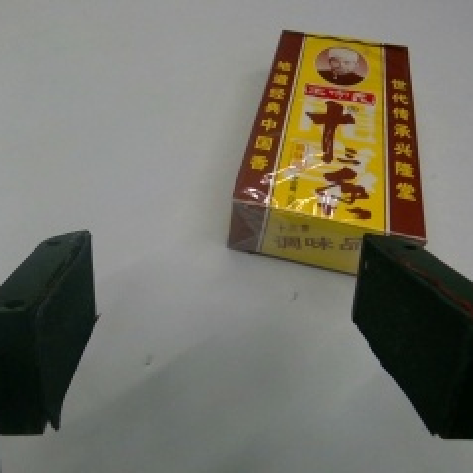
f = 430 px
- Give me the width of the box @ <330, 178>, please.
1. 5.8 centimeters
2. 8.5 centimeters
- 1.
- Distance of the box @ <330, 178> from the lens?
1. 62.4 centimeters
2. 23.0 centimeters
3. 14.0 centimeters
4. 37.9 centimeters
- 3.
